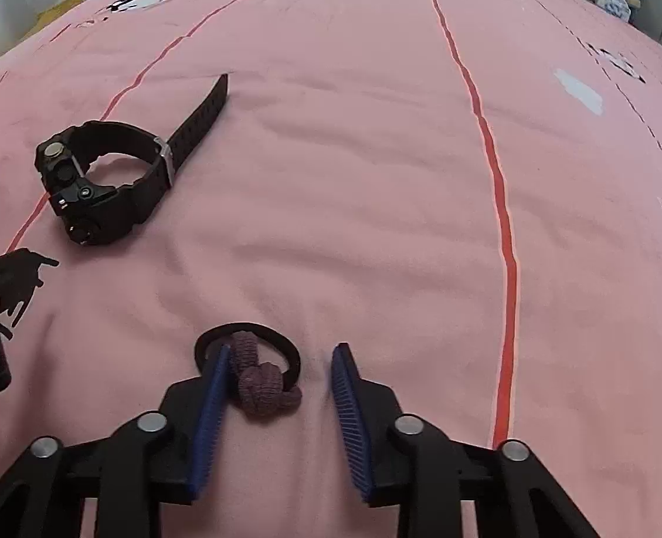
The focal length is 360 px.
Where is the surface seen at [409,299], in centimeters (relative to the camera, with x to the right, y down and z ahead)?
(3.1, 1.2, 13.8)

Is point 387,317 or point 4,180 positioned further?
point 4,180

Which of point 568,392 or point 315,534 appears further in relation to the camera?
point 568,392

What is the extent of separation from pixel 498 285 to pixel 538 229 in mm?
48

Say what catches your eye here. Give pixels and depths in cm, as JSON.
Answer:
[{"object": "pink bedspread", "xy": [336, 165], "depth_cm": 17.6}, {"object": "mauve knot", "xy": [260, 376], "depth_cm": 10.8}]

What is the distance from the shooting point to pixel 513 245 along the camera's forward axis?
15.5cm

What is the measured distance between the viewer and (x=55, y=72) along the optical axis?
244 millimetres

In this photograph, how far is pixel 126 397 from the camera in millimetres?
108

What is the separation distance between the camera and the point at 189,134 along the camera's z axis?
0.172 m

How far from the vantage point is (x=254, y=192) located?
0.164m

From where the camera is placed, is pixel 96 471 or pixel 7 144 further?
pixel 7 144

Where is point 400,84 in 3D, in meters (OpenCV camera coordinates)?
(0.052, -0.128, 0.226)

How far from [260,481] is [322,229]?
102 millimetres

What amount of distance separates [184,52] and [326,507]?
32.4 cm

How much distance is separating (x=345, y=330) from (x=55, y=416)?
11.8 cm

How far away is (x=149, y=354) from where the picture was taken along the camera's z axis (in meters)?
0.118

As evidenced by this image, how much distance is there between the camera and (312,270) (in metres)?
0.142

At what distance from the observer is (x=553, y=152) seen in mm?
200
